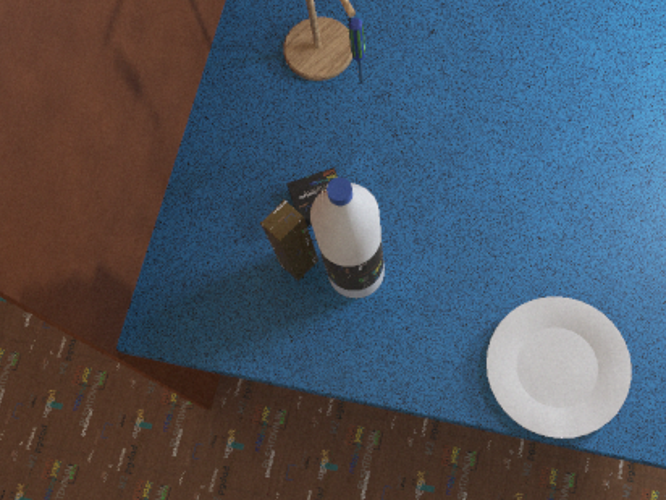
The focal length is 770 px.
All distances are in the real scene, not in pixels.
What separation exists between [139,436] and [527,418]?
3.290 feet

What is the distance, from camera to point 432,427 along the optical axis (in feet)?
5.616

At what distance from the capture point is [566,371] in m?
1.123

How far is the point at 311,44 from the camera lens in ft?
4.393

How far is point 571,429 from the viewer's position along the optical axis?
1.085 meters

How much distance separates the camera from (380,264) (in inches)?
44.37

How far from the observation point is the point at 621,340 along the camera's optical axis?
111.9 centimetres

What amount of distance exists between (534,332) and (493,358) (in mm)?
76

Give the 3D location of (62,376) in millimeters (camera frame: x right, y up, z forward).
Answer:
(-634, -296, 1833)

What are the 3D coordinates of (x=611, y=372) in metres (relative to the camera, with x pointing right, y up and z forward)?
(0.409, -0.180, 1.109)

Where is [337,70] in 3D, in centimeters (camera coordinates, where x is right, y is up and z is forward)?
(0.8, 30.0, 131.8)

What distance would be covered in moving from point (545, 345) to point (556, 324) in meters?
0.037

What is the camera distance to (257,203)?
49.78 inches

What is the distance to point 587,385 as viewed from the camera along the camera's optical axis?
3.651 feet

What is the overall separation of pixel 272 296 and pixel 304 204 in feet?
0.503

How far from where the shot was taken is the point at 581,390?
3.646ft

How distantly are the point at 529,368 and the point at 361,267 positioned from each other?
11.87 inches
